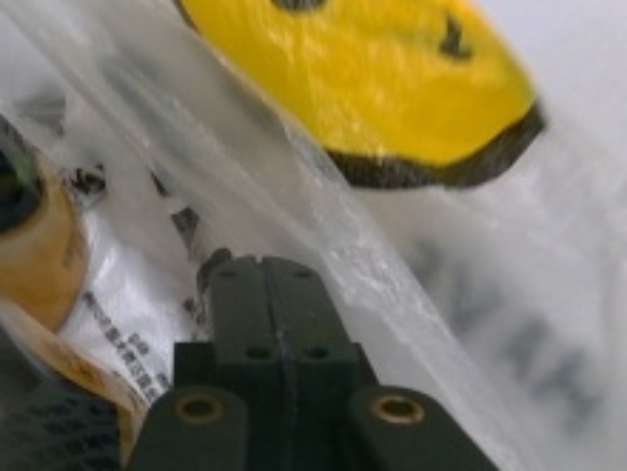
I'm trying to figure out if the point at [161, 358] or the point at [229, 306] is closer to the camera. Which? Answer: It looks like the point at [229, 306] is nearer.
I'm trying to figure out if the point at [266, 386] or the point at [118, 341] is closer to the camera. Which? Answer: It looks like the point at [266, 386] is nearer.
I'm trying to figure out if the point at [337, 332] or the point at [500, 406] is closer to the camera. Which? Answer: It looks like the point at [337, 332] is nearer.
